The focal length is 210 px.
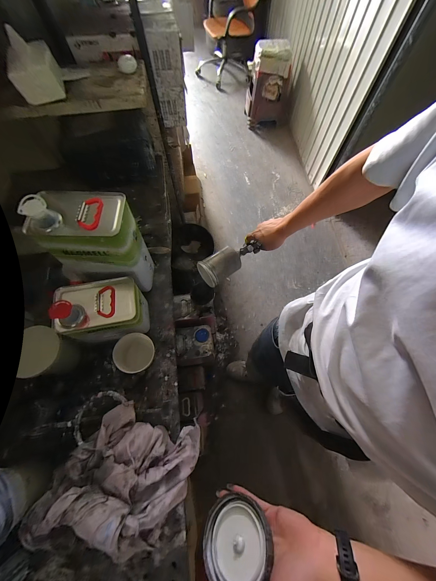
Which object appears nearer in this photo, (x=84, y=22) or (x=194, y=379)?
(x=84, y=22)

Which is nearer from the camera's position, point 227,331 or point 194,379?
point 194,379

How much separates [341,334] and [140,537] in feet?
1.826

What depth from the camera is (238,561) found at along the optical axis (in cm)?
28.8

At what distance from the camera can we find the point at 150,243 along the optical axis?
28.10 inches

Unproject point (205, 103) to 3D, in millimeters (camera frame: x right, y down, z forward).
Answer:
(-126, -1862, 2130)

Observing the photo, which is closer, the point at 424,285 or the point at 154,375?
the point at 424,285

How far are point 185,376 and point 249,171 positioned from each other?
5.703 ft

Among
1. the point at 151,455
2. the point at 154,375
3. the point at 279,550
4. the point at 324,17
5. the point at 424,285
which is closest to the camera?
the point at 424,285

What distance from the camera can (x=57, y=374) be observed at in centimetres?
53.8

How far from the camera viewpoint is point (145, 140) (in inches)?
26.05

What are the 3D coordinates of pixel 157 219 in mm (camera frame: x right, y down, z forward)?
(-215, -254, 760)

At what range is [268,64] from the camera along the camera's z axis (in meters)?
1.744

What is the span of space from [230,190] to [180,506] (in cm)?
184.0

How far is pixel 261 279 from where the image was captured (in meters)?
1.463

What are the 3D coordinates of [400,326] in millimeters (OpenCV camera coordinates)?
(166, 33, 195)

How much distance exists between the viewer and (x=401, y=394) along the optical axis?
21.1 centimetres

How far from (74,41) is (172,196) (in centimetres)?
54.3

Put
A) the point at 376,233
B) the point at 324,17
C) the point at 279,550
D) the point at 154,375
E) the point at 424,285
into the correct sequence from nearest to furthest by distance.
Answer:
the point at 424,285, the point at 279,550, the point at 154,375, the point at 376,233, the point at 324,17

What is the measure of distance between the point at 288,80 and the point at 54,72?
2188mm

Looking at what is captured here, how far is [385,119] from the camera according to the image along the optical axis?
1273 mm

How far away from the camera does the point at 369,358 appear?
9.26 inches

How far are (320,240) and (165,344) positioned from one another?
4.520ft
